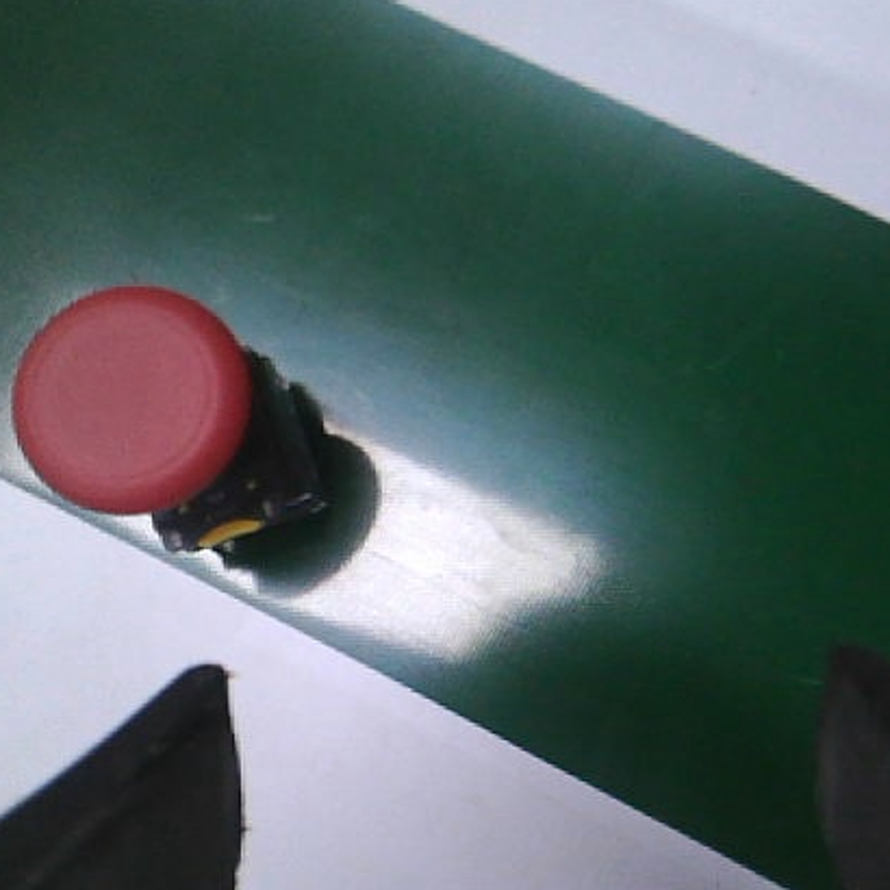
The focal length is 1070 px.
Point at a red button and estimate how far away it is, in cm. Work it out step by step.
Location: (131, 387)
Endpoints: (49, 483), (215, 317)
Span in pixels = √((215 − 49)² + (483 − 317)²) = 235 px
Real span ≈ 3.9 cm
Depth = focal length × real span ÷ span in pixels = 1070 × 3.9 ÷ 235 = 17.8 cm
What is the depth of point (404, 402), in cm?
24.6
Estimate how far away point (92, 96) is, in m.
0.261
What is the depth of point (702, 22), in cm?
33.7
